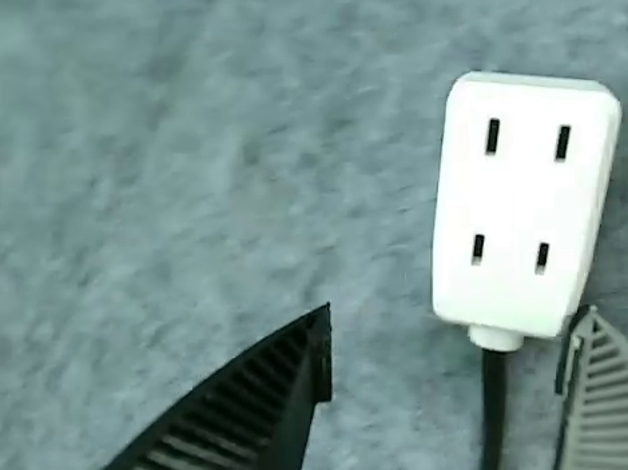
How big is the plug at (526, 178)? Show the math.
True size: about 5.9 cm
Edge pixels: (509, 350), (536, 78)
Size in the image = sqrt((536 - 509)^2 + (350 - 78)^2) = 273 px
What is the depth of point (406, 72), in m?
0.124
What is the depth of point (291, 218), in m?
0.139
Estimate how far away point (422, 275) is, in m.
0.139
